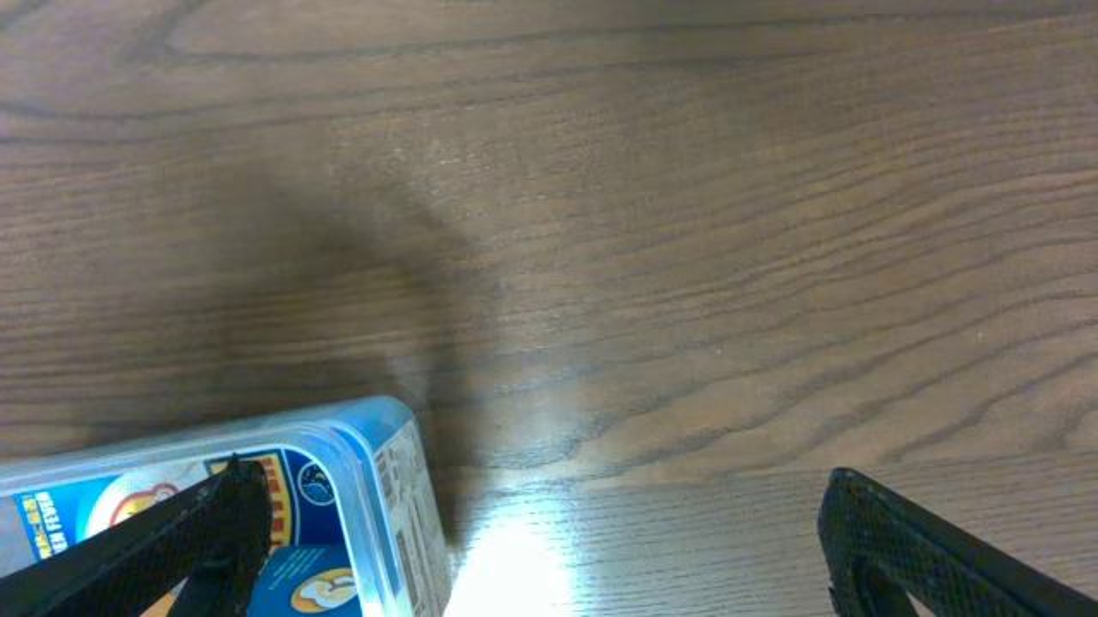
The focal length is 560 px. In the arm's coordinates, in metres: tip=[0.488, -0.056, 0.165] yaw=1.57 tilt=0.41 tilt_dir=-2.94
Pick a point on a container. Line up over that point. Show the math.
Container: pixel (337, 451)
Spot straight below the gripper: (575, 371)
Error right in the image ≈ -0.078 m
Error up in the image ≈ -0.018 m
Image right, in the arm's axes = (cos(yaw), sin(yaw)) = (cos(1.57), sin(1.57)) = (0.001, 1.000)
Image up, in the arm's axes = (-sin(yaw), cos(yaw)) = (-1.000, 0.001)
Move = error right · image right + error up · image up = -0.078 · (0.001, 1.000) + (-0.018) · (-1.000, 0.001) = (0.018, -0.078) m
New position = tip + move = (0.488, -0.056) + (0.018, -0.078) = (0.506, -0.134) m
Distance to move = √(0.018² + (-0.078)²) = 0.080 m
Lined up before moving (within 0.02 m)? 0.080 ≥ 0.02, so no
